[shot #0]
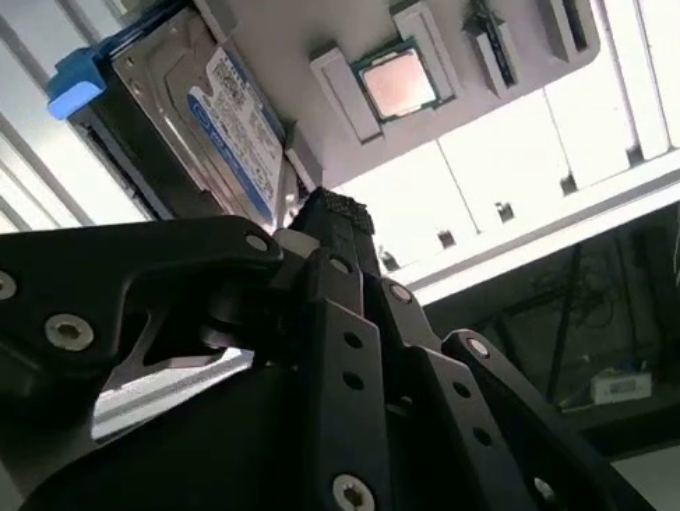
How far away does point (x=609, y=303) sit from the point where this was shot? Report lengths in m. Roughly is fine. 1.41
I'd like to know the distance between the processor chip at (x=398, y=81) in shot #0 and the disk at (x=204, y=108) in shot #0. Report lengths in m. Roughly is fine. 0.13
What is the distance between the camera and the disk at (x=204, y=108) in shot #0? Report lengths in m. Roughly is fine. 0.20
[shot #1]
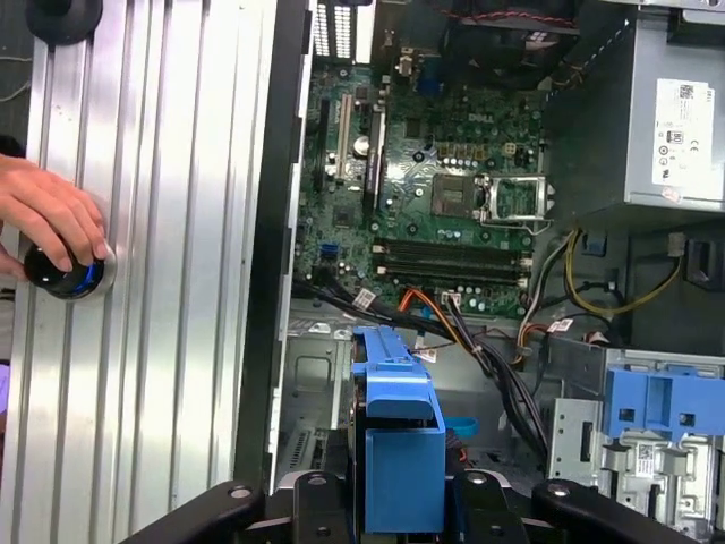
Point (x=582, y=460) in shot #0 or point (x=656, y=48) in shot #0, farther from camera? point (x=656, y=48) in shot #0
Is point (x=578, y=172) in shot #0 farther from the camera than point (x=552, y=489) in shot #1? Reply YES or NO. YES.
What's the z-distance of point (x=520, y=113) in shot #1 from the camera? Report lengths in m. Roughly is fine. 0.46
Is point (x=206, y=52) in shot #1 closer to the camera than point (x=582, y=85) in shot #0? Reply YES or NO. NO.
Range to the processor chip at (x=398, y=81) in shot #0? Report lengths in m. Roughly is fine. 0.29
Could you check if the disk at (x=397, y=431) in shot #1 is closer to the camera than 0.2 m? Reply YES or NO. YES.
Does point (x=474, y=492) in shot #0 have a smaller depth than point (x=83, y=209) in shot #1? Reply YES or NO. YES.
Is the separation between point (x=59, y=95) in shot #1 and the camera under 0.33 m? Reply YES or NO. NO.
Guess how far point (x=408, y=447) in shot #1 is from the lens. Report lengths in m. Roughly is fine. 0.12
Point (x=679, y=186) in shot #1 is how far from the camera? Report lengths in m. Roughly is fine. 0.32
